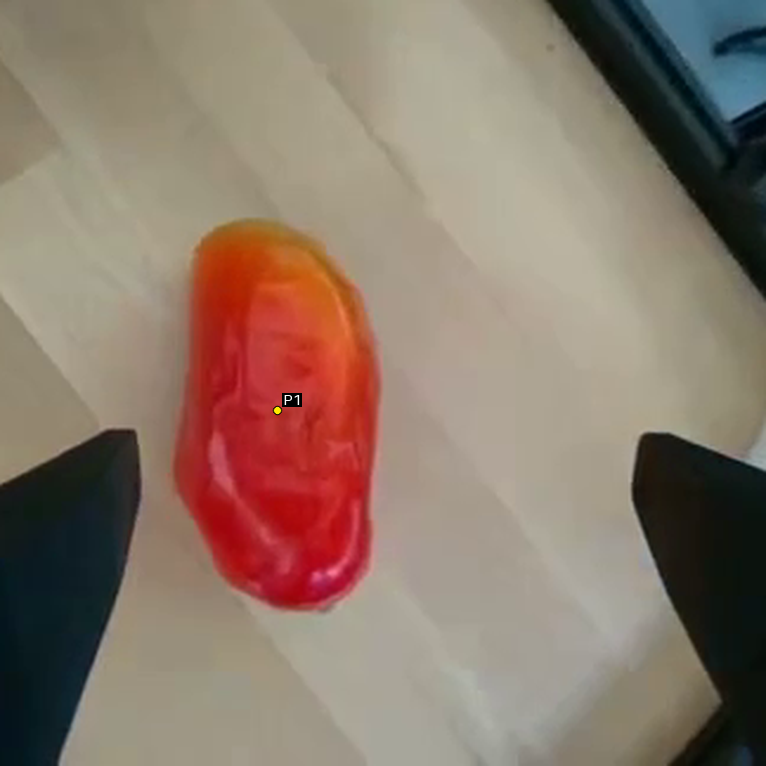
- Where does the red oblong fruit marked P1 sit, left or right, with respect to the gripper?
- left
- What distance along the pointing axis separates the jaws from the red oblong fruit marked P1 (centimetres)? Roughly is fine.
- 10 cm
